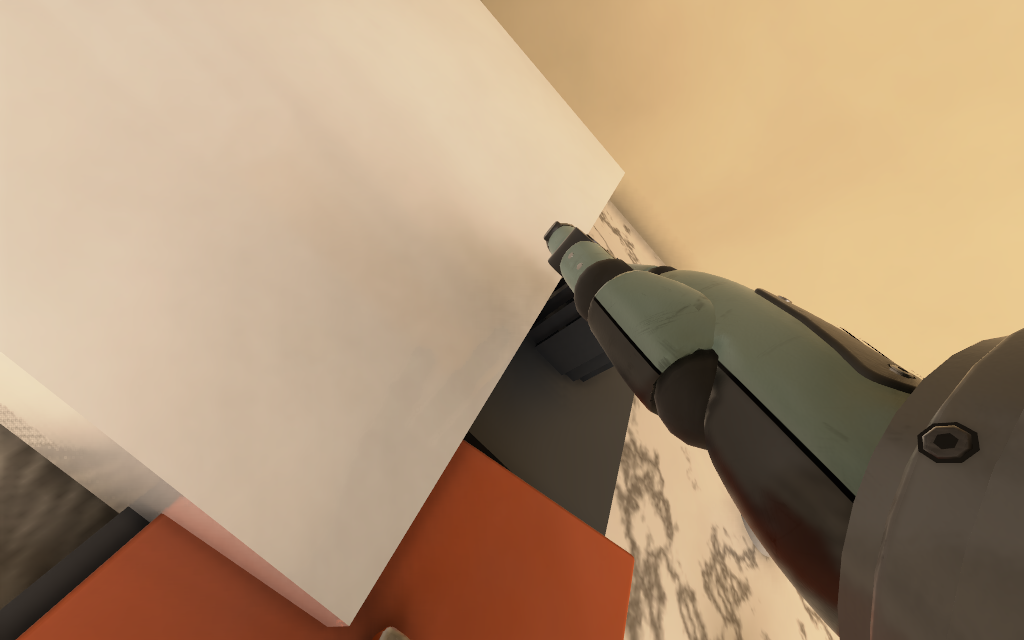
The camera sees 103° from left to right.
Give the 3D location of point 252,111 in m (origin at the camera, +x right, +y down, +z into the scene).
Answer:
(-0.097, -0.078, 0.154)

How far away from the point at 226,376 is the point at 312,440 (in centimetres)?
2.7

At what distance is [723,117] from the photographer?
54.7 cm

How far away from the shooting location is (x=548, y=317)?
0.265m

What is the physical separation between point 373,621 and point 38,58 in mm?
182

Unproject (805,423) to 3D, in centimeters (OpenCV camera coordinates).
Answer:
(3.8, 1.3, 5.4)

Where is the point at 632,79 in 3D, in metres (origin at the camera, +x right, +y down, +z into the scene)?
(0.164, -0.327, 0.561)

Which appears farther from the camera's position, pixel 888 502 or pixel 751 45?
pixel 751 45

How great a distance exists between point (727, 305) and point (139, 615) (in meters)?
0.147

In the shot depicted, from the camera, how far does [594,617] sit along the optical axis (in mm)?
139

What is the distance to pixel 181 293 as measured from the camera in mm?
110

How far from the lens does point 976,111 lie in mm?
459

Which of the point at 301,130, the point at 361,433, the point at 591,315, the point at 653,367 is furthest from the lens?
the point at 301,130

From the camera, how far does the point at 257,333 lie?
0.385 feet

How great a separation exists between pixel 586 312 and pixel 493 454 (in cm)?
13.2

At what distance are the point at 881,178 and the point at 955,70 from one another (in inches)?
4.66

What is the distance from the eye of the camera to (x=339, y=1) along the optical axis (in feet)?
0.758

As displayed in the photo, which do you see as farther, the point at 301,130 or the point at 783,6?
the point at 783,6

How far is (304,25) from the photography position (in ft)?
0.656

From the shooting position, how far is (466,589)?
0.128 meters

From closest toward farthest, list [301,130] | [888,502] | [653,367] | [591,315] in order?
[888,502] < [653,367] < [591,315] < [301,130]

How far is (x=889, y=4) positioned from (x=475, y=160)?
0.528 metres

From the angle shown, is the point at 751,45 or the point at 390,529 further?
the point at 751,45
